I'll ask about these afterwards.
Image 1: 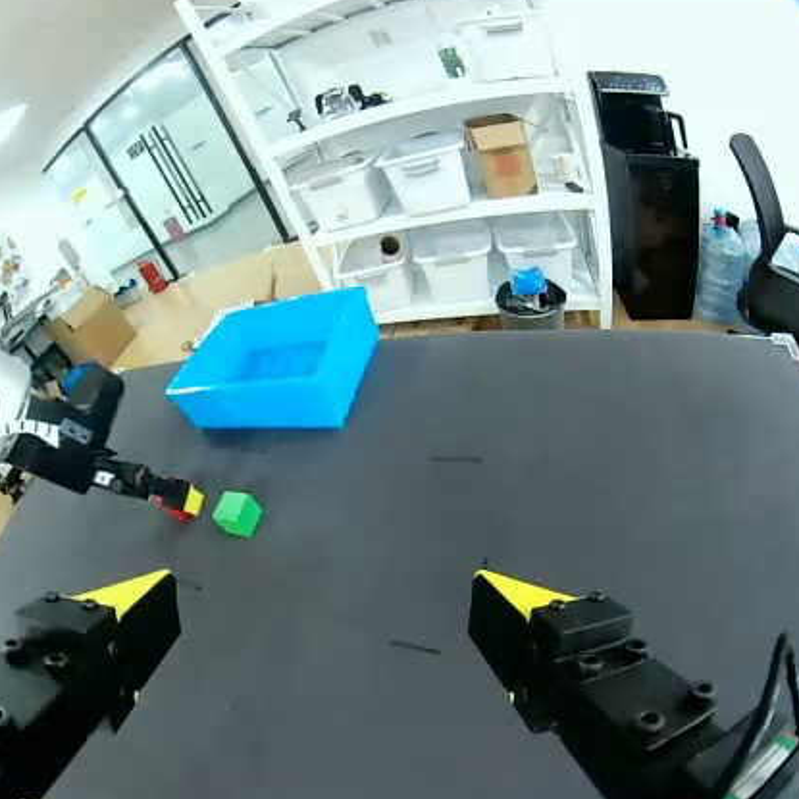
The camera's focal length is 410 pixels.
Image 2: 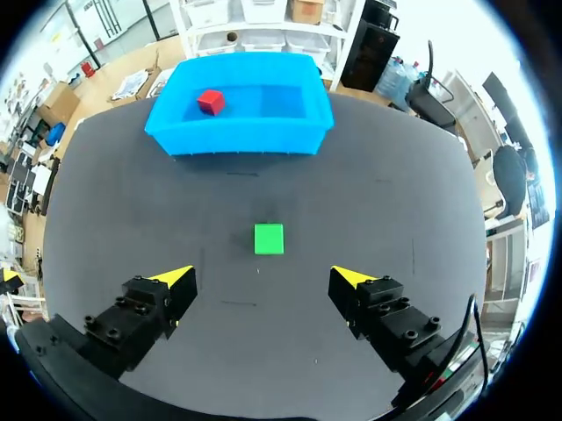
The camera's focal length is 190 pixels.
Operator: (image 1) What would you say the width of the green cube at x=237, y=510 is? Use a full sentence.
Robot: The true width of the green cube at x=237, y=510 is 4.3 cm.
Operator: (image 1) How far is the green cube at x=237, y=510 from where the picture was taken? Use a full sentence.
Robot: The image puts the green cube at x=237, y=510 at a depth of 35.3 cm.
